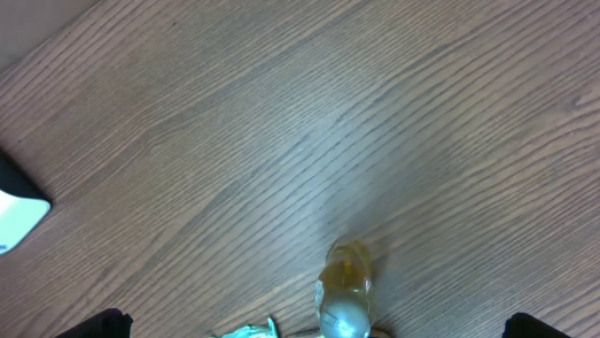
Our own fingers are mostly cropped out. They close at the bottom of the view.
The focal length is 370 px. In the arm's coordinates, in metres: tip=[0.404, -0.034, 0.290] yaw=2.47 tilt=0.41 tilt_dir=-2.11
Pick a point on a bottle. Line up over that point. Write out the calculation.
Bottle: pixel (345, 294)
Going straight down, the gripper lands at: (343, 222)
Offset right in the picture ≈ 0.004 m
Offset up in the picture ≈ -0.030 m
Picture right, in the arm's axes = (cos(yaw), sin(yaw)) = (cos(2.47), sin(2.47)) = (-0.783, 0.622)
Picture up, in the arm's axes = (-sin(yaw), cos(yaw)) = (-0.622, -0.783)
Move = offset right · picture right + offset up · picture up = 0.004 · (-0.783, 0.622) + (-0.030) · (-0.622, -0.783) = (0.016, 0.026) m
Goal = tip + move = (0.404, -0.034) + (0.016, 0.026) = (0.420, -0.008) m
Length of the move = √(0.016² + 0.026²) = 0.031 m
Lined up before the move (within 0.02 m)? 0.031 ≥ 0.02, so no
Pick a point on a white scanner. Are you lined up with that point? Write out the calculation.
White scanner: pixel (6, 207)
Going straight down, the gripper lands at: (343, 222)
Offset right in the picture ≈ -0.339 m
Offset up in the picture ≈ 0.014 m
Picture right, in the arm's axes = (cos(yaw), sin(yaw)) = (cos(2.47), sin(2.47)) = (-0.783, 0.622)
Picture up, in the arm's axes = (-sin(yaw), cos(yaw)) = (-0.622, -0.783)
Move = offset right · picture right + offset up · picture up = -0.339 · (-0.783, 0.622) + 0.014 · (-0.622, -0.783) = (0.257, -0.222) m
Goal = tip + move = (0.404, -0.034) + (0.257, -0.222) = (0.661, -0.256) m
Length of the move = √(0.257² + (-0.222)²) = 0.340 m
Lined up (within 0.02 m)? 0.340 ≥ 0.02, so no
